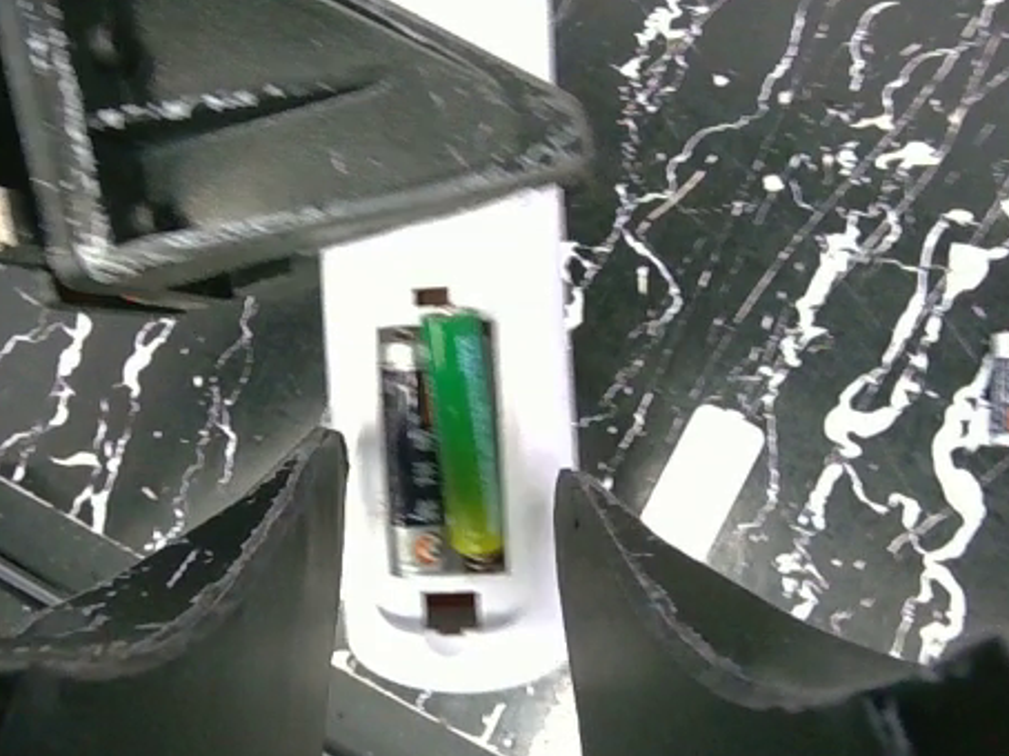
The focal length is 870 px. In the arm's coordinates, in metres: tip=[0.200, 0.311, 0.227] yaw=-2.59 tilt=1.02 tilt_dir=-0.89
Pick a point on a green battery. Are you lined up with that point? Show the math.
Green battery: pixel (454, 332)
Where the gripper would land, going straight down: (450, 498)
Gap right in the image ~ 0.001 m
Gap up in the image ~ 0.029 m
Image right, in the arm's axes = (cos(yaw), sin(yaw)) = (cos(-2.59), sin(-2.59)) = (-0.852, -0.524)
Image up, in the arm's axes = (-sin(yaw), cos(yaw)) = (0.524, -0.852)
Move = gap right * image right + gap up * image up = 0.001 * (-0.852, -0.524) + 0.029 * (0.524, -0.852) = (0.014, -0.025) m
Goal = tip + move = (0.200, 0.311) + (0.014, -0.025) = (0.214, 0.286) m
Length of the move = sqrt(0.014**2 + (-0.025)**2) = 0.029 m
Lined up (within 0.02 m)? 0.029 >= 0.02, so no
